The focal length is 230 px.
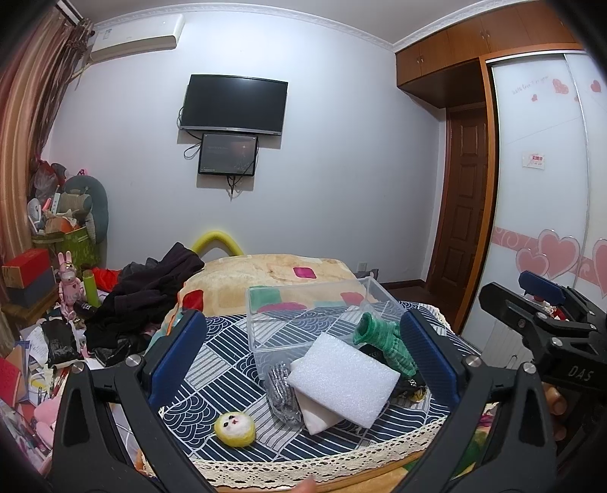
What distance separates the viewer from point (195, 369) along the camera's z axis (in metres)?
0.30

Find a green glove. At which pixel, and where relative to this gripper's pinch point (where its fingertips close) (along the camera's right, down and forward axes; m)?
(383, 341), offset (0.103, 0.091, 0.142)

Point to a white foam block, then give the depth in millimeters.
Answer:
(342, 383), 226 millimeters

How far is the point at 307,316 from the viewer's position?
1.513 feet

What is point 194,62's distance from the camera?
3.956 feet

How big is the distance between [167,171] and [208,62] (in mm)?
896

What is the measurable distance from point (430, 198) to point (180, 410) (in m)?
2.58

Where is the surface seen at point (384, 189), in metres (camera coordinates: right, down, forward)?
(0.722, -0.499, 1.978)

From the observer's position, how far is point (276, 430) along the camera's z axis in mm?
220

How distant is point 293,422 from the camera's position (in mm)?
231

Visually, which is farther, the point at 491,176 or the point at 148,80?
the point at 148,80

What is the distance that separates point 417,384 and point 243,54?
6.756 feet

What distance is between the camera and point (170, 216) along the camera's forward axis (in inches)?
58.39

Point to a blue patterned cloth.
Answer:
(224,364)

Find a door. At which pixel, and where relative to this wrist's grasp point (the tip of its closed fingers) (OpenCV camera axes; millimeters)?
(463, 197), offset (1543, -495, 1721)

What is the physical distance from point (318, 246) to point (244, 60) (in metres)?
1.65

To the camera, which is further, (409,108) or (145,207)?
(409,108)

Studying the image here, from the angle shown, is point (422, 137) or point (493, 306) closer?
point (493, 306)

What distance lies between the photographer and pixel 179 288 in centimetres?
76.0

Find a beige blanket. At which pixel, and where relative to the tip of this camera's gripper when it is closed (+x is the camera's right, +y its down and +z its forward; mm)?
(266,273), offset (-146, 74, 751)

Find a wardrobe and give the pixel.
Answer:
(550,190)

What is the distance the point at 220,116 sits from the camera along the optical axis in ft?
4.44

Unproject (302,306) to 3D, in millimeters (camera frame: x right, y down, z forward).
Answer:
(-3, 125, 463)
